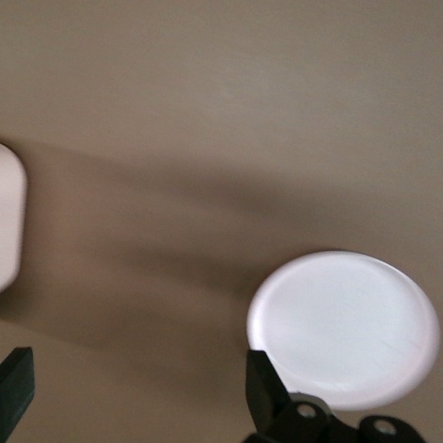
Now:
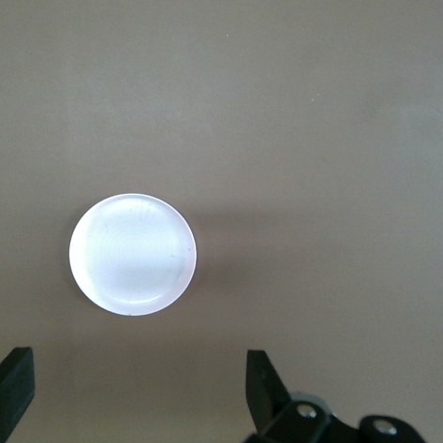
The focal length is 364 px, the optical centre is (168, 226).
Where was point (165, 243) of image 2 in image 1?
[380, 324]
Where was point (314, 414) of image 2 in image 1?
on the gripper
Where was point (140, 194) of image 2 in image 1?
[375, 259]
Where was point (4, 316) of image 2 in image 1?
[147, 345]
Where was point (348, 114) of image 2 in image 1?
out of view
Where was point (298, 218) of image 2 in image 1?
out of view
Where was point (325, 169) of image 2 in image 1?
out of view
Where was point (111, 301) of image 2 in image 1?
[283, 371]
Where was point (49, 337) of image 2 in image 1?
[191, 384]
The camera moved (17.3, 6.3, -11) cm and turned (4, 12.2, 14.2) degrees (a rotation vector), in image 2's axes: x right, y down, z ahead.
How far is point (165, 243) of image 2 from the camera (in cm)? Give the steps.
Match in image 1: (380, 324)
Lens distortion: small
Corrected for the turn = (380, 324) rotated by (-4, -12.2, -14.2) degrees = (308, 299)
Parallax in x = 308 - 165 = 143 px
Pixels from centre = 308 - 168 = 140 px
Depth = (focal length · move right - pixels from centre · move ahead) / parallax = (364 · 17.3 - 140 · (-11)) / 143 = (6297.2 - (-1540)) / 143 = 7837.2 / 143 = 54.8 cm
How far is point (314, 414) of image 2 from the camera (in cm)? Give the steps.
Match in image 1: it moves with the camera, so can't triangulate
Estimated depth ≈ 10.2 cm
